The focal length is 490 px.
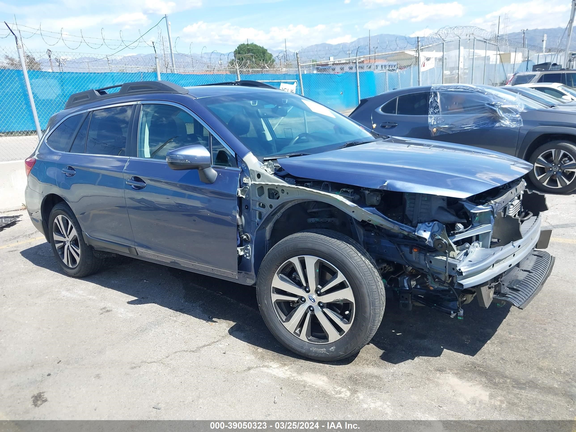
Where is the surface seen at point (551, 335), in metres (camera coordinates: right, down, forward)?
(1.90, 0.86, 3.52)

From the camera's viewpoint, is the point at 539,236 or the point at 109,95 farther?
the point at 109,95

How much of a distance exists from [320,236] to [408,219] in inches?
22.7

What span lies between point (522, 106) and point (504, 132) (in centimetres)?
53

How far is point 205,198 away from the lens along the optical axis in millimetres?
3658

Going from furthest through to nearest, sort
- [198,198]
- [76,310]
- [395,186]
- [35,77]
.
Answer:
[35,77], [76,310], [198,198], [395,186]

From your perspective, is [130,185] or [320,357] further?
[130,185]

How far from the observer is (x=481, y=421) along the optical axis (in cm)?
266

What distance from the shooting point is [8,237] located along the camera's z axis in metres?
7.04

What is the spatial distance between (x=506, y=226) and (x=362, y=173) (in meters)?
1.03

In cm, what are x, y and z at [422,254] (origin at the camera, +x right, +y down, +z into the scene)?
(82, 24, 297)

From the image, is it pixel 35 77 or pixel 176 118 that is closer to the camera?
pixel 176 118

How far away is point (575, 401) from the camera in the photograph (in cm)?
278

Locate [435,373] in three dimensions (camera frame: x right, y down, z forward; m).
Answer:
(0.95, 1.02, 3.15)

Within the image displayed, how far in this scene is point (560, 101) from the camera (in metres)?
9.14

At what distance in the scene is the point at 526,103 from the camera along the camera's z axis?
7.67 meters

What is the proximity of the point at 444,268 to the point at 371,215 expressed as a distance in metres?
0.52

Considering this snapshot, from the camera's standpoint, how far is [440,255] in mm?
2893

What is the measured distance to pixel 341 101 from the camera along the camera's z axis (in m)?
21.7

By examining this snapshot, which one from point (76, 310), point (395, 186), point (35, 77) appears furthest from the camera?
point (35, 77)

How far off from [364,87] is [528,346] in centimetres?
2061

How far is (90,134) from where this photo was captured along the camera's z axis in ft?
15.7

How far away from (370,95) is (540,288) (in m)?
21.2
